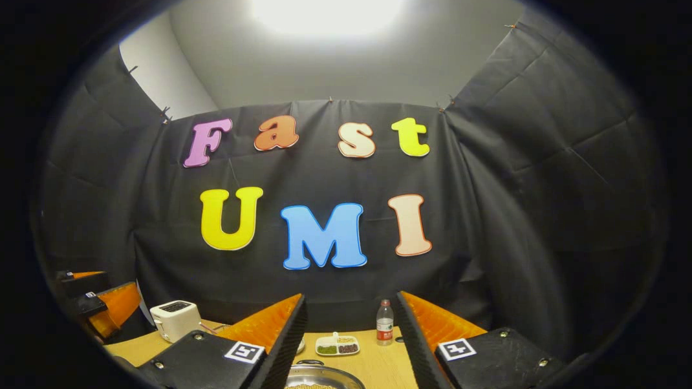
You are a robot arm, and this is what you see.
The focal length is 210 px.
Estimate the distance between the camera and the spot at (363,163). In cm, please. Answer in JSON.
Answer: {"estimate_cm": 96.1}
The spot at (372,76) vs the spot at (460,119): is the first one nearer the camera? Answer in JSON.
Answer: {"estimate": false}
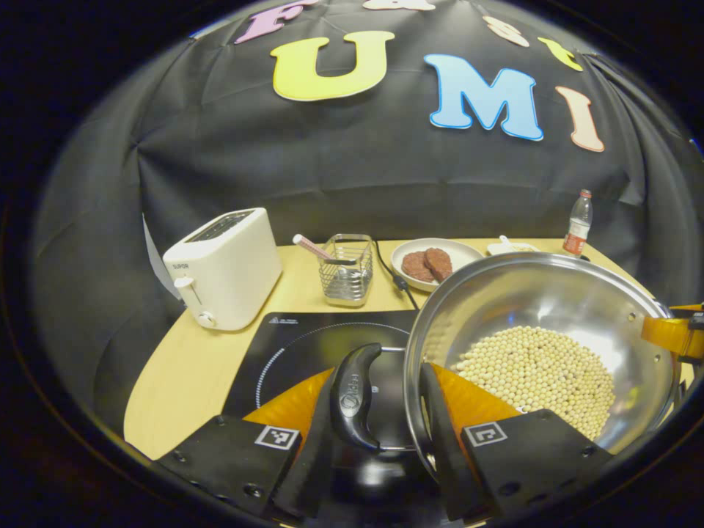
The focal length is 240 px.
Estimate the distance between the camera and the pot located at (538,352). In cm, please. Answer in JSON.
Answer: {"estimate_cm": 17.2}
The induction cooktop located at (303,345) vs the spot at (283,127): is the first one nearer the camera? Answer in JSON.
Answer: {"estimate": true}
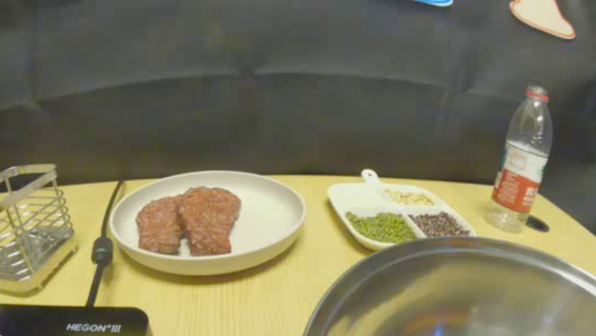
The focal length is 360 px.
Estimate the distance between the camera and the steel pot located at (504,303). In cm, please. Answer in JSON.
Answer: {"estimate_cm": 22.7}
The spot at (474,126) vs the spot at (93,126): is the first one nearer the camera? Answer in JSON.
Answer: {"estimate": false}
